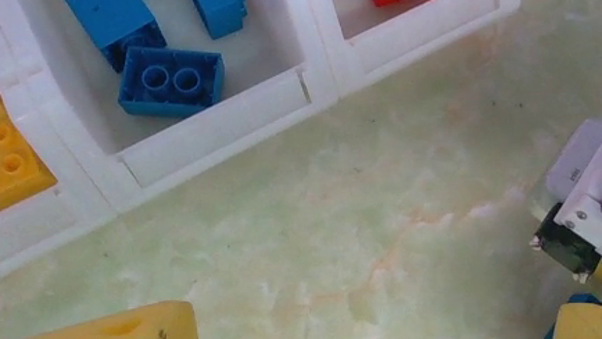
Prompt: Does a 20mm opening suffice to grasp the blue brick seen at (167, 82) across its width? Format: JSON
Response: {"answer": false}

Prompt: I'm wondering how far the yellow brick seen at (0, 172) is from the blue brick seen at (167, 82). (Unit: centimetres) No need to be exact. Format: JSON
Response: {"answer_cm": 8}

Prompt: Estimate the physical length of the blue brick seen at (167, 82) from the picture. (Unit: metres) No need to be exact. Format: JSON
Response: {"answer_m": 0.05}

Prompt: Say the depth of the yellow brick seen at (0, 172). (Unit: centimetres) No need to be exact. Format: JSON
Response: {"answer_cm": 24}

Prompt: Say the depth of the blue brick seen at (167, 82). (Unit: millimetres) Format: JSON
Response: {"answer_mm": 279}

